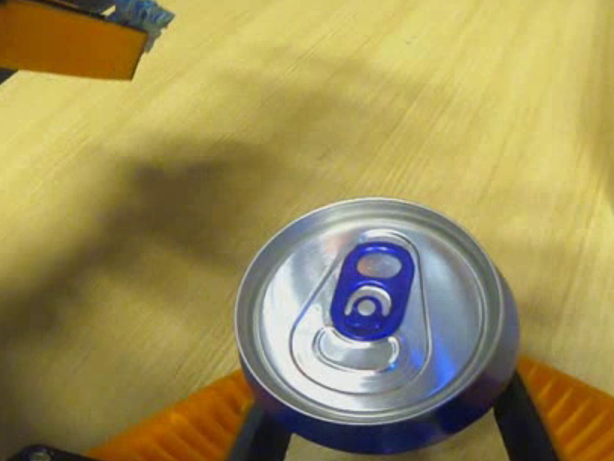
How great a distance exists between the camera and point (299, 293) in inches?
4.30

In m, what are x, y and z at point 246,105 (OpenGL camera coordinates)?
(-0.047, 0.104, -0.350)

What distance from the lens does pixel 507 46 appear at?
336mm

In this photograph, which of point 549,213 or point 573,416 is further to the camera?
point 549,213

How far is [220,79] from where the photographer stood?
383 millimetres

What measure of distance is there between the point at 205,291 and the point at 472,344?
0.177 m

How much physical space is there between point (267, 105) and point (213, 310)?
18.2 centimetres

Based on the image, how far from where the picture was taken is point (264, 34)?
42.6 cm

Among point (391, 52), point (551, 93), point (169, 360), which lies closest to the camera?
point (169, 360)

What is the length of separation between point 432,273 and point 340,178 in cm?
18.4

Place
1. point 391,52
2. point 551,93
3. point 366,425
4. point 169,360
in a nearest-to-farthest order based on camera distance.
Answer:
1. point 366,425
2. point 169,360
3. point 551,93
4. point 391,52

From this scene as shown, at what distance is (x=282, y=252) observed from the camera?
11.5cm

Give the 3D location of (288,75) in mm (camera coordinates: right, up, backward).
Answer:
(-17, 138, -368)

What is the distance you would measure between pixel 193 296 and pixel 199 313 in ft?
0.040

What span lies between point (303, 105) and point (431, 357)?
0.273 metres

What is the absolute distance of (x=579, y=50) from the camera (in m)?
0.318

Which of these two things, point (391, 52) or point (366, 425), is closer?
point (366, 425)

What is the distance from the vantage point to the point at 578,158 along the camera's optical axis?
0.252 m

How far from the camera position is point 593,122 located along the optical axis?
0.268 m

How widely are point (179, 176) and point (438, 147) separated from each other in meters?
0.167

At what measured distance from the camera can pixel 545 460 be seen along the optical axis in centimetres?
8.5

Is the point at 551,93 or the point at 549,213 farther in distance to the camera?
the point at 551,93

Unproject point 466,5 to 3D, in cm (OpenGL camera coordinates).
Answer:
(14.6, 23.9, -39.3)
